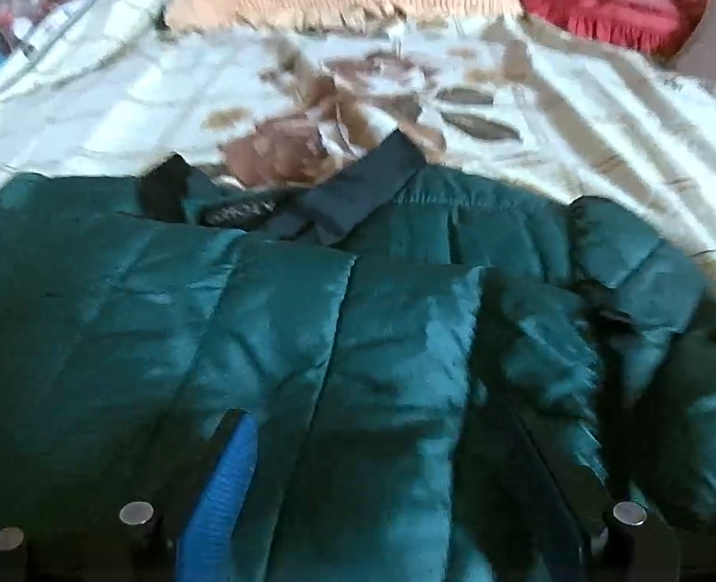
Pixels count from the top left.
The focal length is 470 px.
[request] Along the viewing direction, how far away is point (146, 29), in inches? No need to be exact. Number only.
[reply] 29
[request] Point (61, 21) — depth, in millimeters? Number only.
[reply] 696
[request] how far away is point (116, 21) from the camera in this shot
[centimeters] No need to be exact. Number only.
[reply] 70
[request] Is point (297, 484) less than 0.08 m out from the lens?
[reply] No
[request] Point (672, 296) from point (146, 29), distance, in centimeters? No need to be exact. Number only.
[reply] 95
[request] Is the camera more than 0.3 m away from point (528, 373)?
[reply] No
